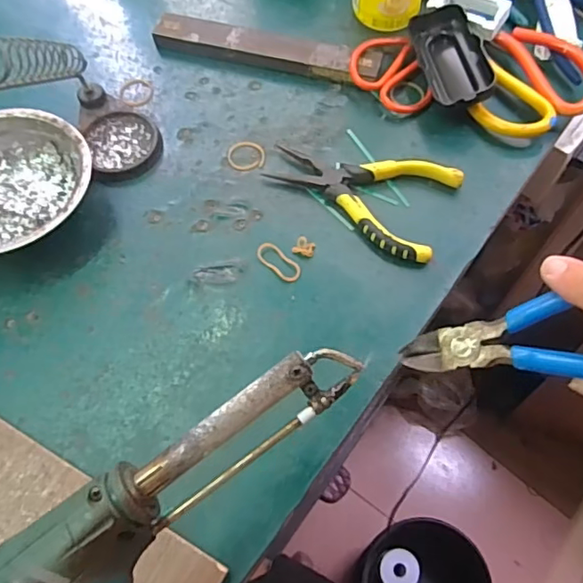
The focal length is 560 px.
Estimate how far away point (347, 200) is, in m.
0.431
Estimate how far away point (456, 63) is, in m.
0.469
